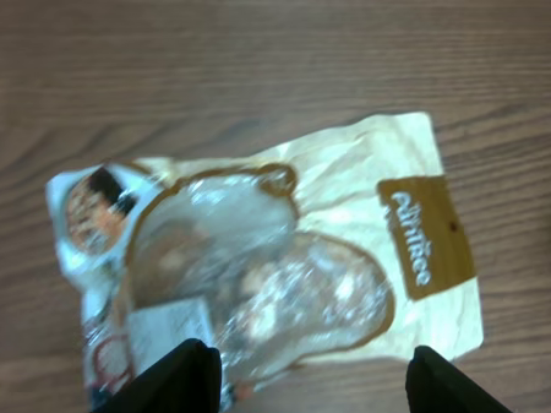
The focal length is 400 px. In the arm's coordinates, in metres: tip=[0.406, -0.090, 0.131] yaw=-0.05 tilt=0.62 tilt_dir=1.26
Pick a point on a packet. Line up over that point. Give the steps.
Packet: pixel (284, 253)
Where the gripper would land: (262, 311)
Error right in the image ~ 0.012 m
Error up in the image ~ 0.035 m
Image right, in the arm's axes = (cos(yaw), sin(yaw)) = (cos(-0.05), sin(-0.05)) = (0.999, -0.050)
Image up, in the arm's axes = (-sin(yaw), cos(yaw)) = (0.050, 0.999)
Move = error right * image right + error up * image up = 0.012 * (0.999, -0.050) + 0.035 * (0.050, 0.999) = (0.014, 0.034) m
Goal = tip + move = (0.406, -0.090) + (0.014, 0.034) = (0.420, -0.056) m
Length of the move = sqrt(0.014**2 + 0.034**2) = 0.037 m
Lined up before the move (within 0.02 m)? 0.037 >= 0.02, so no
